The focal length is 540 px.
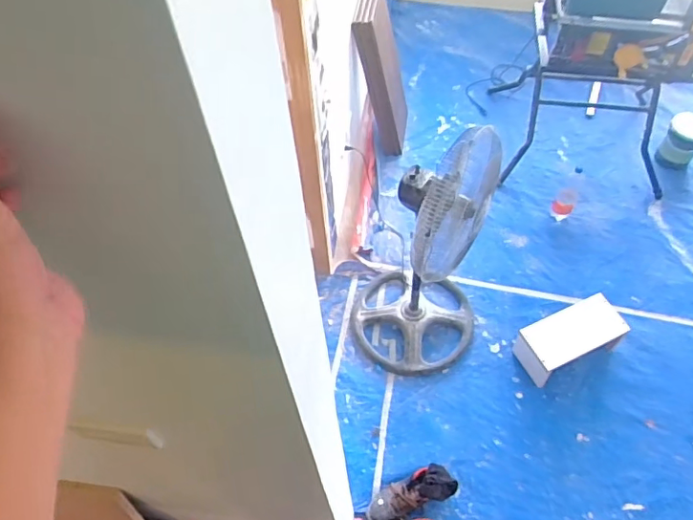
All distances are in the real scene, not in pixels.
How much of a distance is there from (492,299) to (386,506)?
0.86 meters

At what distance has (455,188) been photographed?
152.5cm

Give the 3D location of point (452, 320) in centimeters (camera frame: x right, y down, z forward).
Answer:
(39.5, 22.5, 199.4)

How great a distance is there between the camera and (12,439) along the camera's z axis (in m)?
0.24

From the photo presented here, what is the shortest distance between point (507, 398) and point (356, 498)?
613 millimetres

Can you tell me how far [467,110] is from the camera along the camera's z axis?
2.76 m

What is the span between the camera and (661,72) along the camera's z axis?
2208 millimetres

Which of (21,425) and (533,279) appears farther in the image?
(533,279)

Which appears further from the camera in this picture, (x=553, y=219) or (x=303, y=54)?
(x=553, y=219)

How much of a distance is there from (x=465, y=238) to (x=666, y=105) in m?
1.55

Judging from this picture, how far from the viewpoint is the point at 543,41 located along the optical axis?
7.408 ft

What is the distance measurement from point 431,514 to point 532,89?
184.4 centimetres

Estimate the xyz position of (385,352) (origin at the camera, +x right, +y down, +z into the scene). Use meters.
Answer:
(0.149, 0.348, 2.035)

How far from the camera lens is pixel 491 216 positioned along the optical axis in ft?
7.48

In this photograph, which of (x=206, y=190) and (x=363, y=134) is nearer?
(x=206, y=190)

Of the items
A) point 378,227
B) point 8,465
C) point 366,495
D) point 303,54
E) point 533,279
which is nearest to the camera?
point 8,465

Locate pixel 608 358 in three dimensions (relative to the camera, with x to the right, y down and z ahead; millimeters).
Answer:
(928, 350, 1866)

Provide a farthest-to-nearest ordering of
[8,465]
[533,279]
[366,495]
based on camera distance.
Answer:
[533,279] > [366,495] > [8,465]

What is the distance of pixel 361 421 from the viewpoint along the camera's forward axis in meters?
1.85

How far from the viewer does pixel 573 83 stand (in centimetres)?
255.2

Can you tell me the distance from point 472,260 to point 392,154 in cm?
73.5

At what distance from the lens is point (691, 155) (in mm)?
2395

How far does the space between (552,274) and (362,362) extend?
32.57 inches
